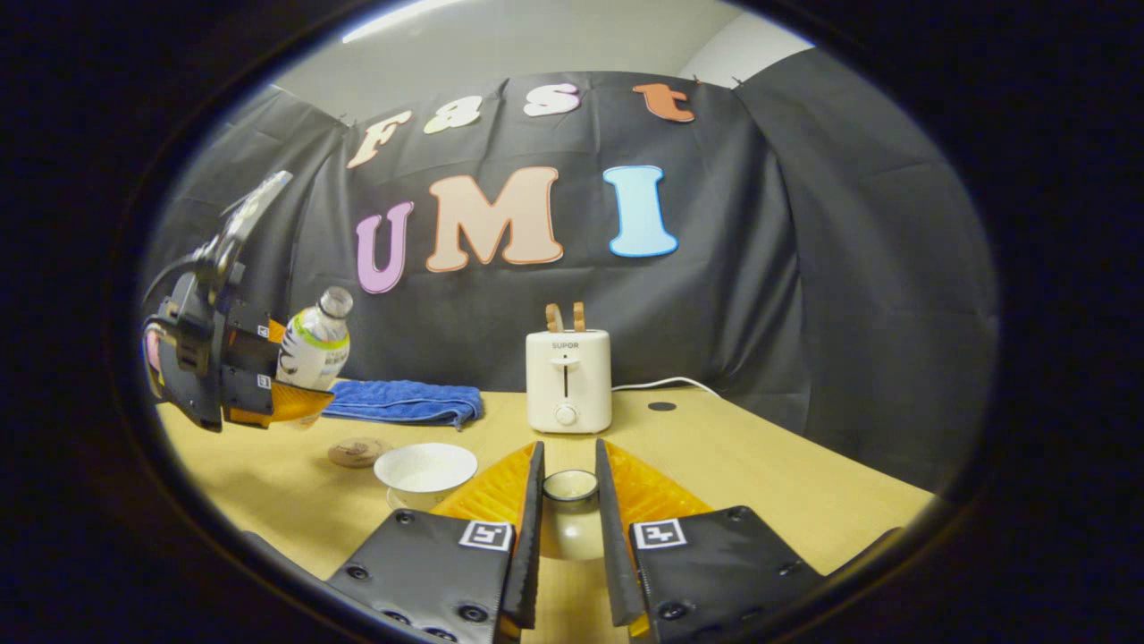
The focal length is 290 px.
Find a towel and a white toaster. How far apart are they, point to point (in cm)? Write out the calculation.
Towel: pixel (387, 401), depth ≈ 43.4 cm
White toaster: pixel (569, 354), depth ≈ 40.3 cm
Offset in the image plane ≈ 35.5 cm
Depth offset = 43.4 − 40.3 = 3.1 cm
Total distance = √(offset in the image plane² + depth offset²) = √(35.5² + 3.1²) = 35.6 cm
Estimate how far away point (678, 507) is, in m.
0.077
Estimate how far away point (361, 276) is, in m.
0.742
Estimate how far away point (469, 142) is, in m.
0.730
